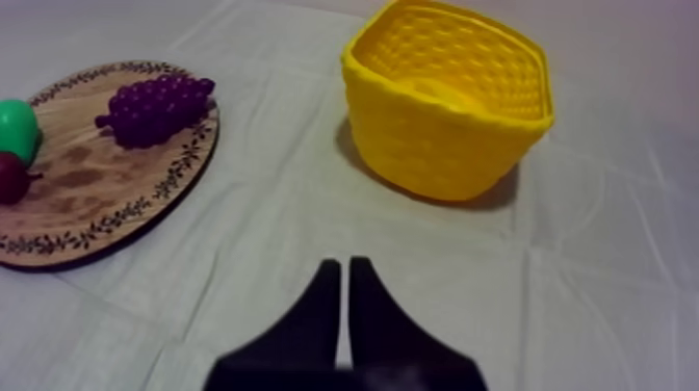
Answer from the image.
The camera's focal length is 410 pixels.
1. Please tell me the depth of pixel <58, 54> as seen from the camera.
I'd say 45.6 centimetres.
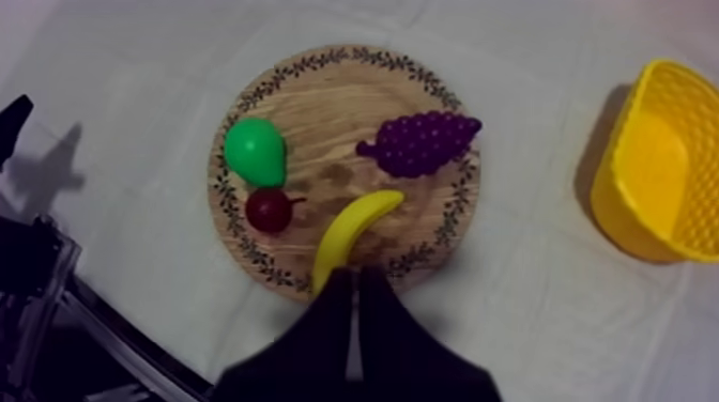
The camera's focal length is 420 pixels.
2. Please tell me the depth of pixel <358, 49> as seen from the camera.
I'd say 47.7 centimetres.
